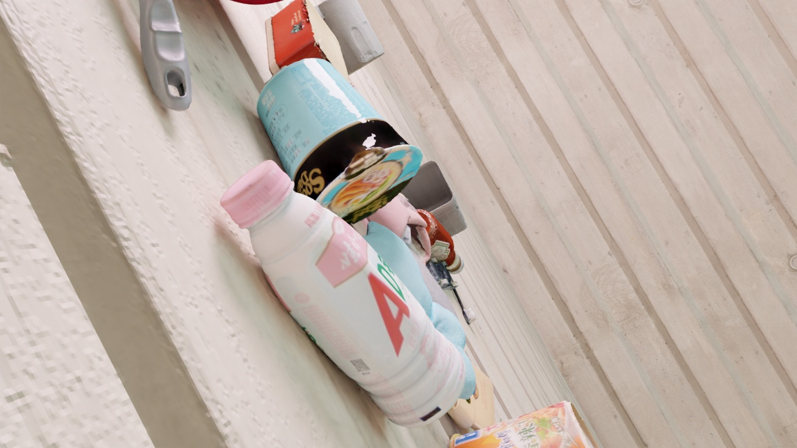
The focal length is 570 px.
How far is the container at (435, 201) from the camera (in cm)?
94.5
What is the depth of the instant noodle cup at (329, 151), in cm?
48.6
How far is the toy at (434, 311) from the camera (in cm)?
48.0
